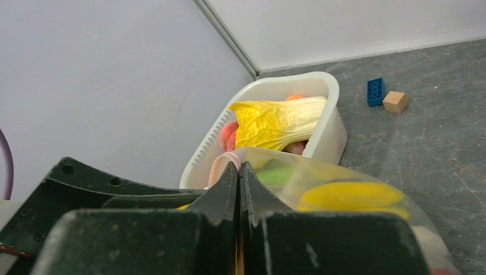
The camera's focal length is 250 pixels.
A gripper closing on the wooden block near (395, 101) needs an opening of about 4.4 cm.
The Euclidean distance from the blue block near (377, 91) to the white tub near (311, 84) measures 15.1 cm.
